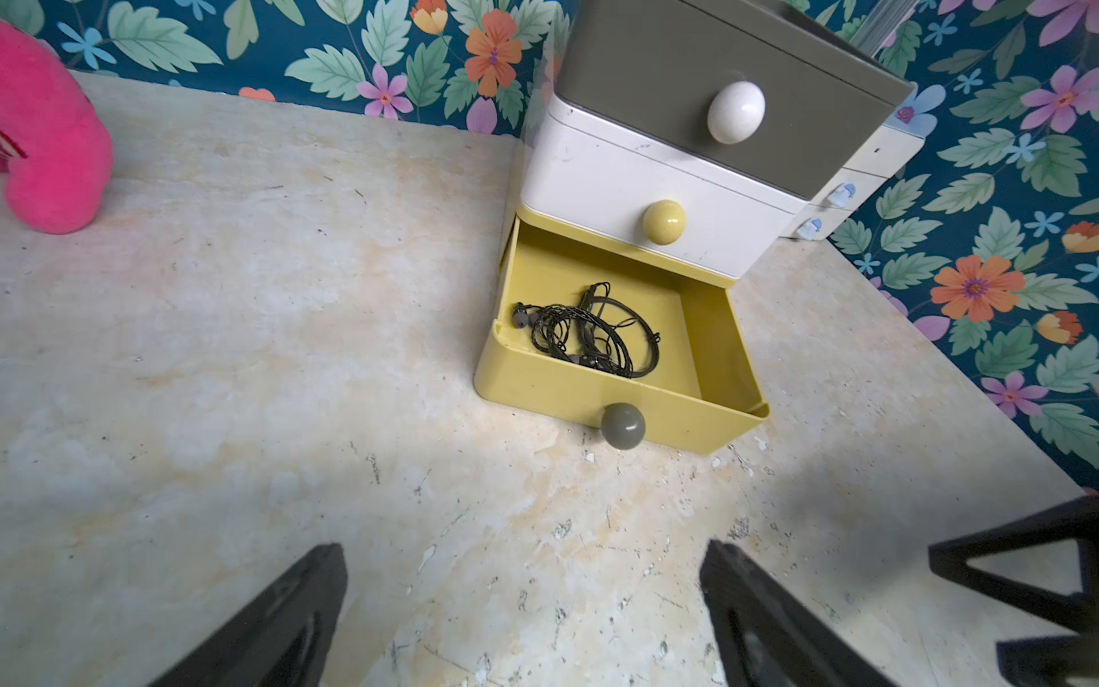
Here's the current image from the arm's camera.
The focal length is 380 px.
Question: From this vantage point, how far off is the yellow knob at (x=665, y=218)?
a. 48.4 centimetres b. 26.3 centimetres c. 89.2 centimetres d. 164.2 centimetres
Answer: b

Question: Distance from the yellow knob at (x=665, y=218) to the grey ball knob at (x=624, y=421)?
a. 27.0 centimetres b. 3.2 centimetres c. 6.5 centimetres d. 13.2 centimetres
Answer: d

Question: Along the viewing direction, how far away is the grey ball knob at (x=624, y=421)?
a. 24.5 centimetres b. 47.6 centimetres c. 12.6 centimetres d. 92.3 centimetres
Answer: a

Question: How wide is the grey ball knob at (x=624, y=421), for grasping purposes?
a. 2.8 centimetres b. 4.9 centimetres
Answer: a

